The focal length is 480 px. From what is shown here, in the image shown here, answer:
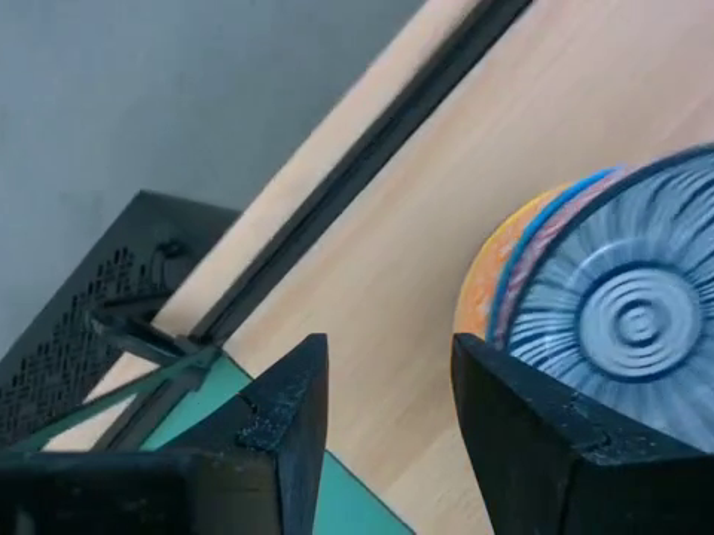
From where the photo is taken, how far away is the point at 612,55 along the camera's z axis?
8.97 inches

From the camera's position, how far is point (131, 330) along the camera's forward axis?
10.16 inches

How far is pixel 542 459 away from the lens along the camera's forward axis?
67 millimetres

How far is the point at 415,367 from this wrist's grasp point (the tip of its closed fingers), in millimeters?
135

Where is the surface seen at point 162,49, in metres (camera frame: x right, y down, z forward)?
(-0.455, -0.510, 1.115)

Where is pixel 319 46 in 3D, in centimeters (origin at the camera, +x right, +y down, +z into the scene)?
(-8.5, -49.5, 107.9)

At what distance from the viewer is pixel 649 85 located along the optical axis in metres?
0.227

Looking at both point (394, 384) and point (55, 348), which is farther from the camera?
point (55, 348)

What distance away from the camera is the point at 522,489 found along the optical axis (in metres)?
0.073

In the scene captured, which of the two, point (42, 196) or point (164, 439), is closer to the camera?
point (164, 439)

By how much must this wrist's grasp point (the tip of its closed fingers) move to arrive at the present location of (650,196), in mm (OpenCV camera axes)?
(75, -40, 26)

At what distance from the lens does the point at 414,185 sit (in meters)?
0.238

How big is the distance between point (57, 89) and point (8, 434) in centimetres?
88.5

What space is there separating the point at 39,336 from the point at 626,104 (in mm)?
667

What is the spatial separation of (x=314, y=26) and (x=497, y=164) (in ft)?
3.251

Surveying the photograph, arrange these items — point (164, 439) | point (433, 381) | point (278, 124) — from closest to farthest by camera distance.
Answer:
point (433, 381) → point (164, 439) → point (278, 124)

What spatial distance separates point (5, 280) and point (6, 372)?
0.719 m

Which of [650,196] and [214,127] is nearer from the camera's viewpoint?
[650,196]

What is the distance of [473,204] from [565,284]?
0.101 metres

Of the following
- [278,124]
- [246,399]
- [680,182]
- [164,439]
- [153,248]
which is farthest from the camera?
[278,124]

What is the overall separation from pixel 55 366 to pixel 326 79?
2.606ft

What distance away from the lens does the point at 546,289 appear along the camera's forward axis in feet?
0.463

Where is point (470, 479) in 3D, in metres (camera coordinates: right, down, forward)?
(0.056, 0.104, 0.236)

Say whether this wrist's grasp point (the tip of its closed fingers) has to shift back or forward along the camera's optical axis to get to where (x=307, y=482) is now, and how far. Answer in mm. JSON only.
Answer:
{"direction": "back", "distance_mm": 31}

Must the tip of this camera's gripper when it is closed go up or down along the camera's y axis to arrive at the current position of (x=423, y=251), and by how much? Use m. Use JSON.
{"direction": "up", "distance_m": 0.028}

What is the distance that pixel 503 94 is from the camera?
23.3 cm

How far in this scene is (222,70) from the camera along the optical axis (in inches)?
43.40
